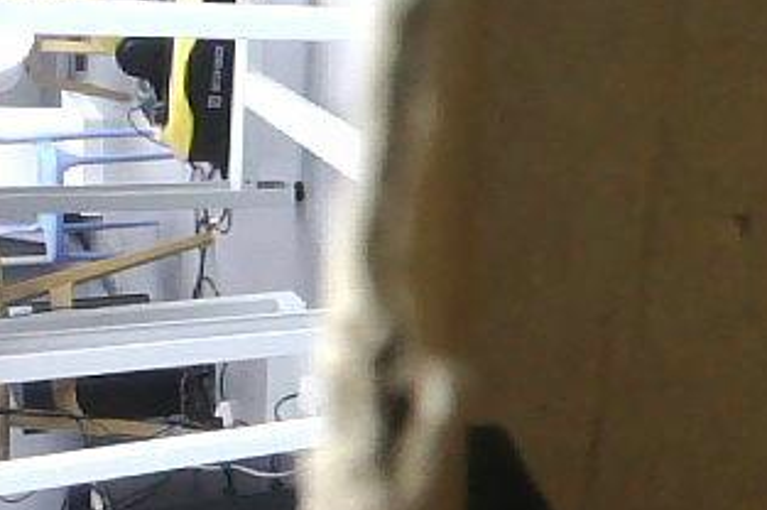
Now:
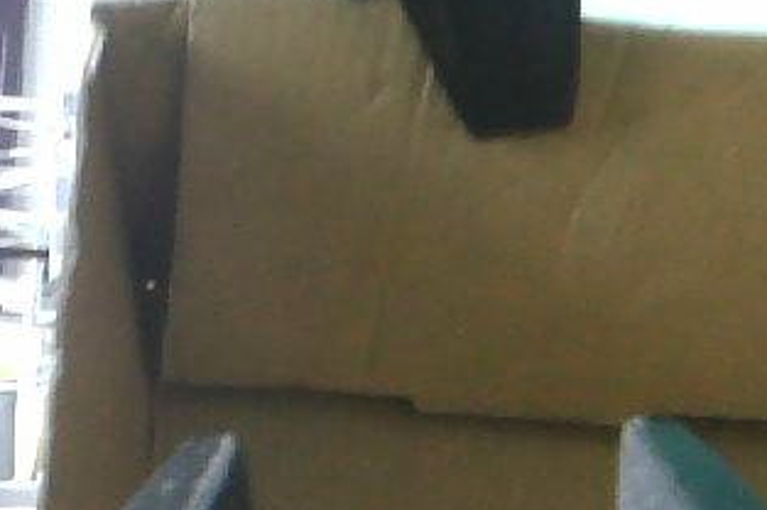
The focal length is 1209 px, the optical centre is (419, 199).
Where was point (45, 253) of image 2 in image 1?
out of view
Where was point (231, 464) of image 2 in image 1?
on the gripper
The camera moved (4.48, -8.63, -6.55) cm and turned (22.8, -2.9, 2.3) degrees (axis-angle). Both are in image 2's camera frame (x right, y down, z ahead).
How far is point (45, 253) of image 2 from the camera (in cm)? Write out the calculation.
In image 1: out of view, so can't triangulate
Depth by eye ≈ 240.6 cm
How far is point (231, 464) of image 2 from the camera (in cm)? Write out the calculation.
In image 1: it moves with the camera, so can't triangulate
Depth by eye ≈ 10.9 cm
